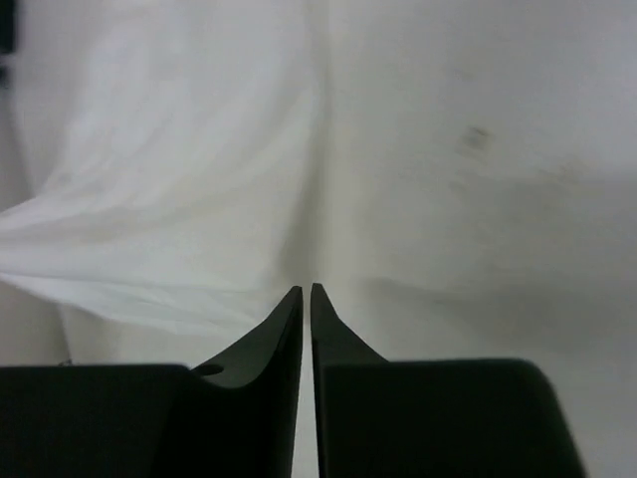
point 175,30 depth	29.2 cm.
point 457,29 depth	15.1 cm.
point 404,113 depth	17.2 cm.
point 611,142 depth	12.4 cm.
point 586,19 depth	12.3 cm.
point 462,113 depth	15.5 cm.
